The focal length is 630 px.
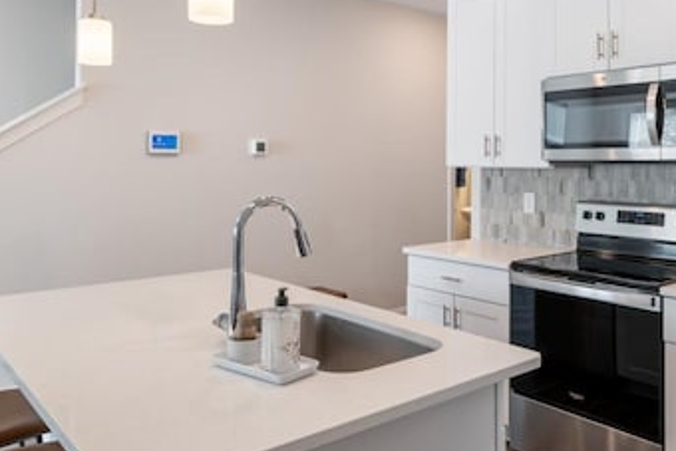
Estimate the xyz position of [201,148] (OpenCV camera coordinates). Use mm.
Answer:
(-840, -502, 4130)

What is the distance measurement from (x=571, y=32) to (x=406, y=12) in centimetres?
243

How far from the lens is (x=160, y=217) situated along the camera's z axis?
4.02 meters

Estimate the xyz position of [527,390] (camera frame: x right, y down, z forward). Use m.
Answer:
(0.88, 0.75, 2.87)

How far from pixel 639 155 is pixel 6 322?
93.8 inches

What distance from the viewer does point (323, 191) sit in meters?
4.68

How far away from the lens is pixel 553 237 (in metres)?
3.39

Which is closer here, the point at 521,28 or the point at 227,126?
the point at 521,28

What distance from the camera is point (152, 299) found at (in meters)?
2.36

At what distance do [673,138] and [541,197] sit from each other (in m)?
1.07

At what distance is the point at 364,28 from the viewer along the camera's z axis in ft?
15.7

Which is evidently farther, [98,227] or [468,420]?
[98,227]

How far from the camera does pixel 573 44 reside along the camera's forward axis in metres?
2.79

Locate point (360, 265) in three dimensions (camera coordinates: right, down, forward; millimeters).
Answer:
(194, 295, 4902)

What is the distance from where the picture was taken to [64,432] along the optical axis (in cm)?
126

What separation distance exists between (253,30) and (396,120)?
1355mm

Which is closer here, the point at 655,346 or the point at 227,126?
the point at 655,346

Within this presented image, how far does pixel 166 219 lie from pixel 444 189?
2343 millimetres

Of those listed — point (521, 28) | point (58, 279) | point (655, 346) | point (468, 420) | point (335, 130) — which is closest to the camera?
point (468, 420)

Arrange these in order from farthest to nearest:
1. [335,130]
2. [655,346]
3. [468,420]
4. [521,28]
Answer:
[335,130] → [521,28] → [655,346] → [468,420]

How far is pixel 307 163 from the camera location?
459cm

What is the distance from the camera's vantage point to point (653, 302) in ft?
7.51

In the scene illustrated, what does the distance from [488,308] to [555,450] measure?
679 mm
